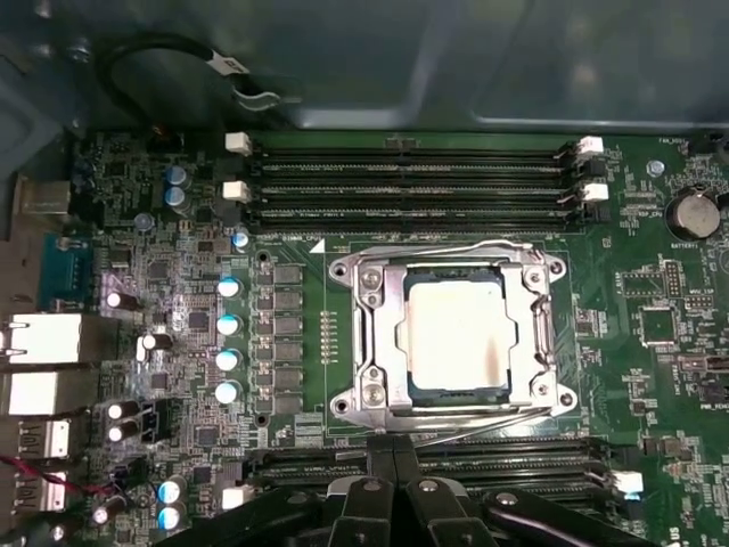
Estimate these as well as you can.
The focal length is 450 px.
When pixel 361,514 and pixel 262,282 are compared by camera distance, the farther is pixel 262,282.
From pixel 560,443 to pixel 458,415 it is 43 mm.
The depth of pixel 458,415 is 183 mm.
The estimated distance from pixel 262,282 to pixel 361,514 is 112 mm.
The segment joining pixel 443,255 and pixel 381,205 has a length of 34 mm.
